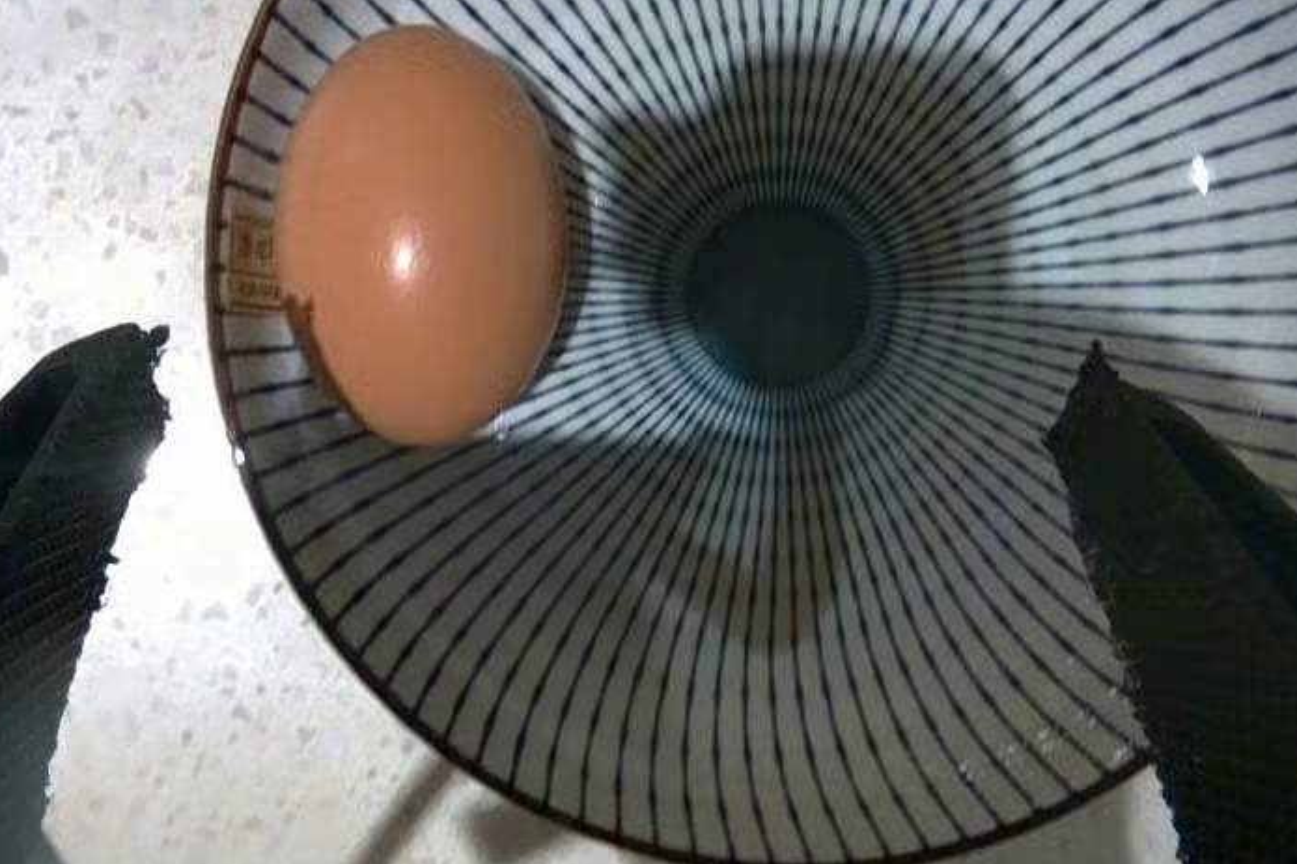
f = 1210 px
1. What's the grasp width for the egg at column 422, row 232? Tell me briefly.
Somewhere near 3.8 cm.
2. Measure longest side of the egg at column 422, row 232. Answer in a sentence.
My estimate is 5.4 cm.
3. Depth to the egg at column 422, row 232, please. Answer in a sentence.
It's 14.4 cm away.
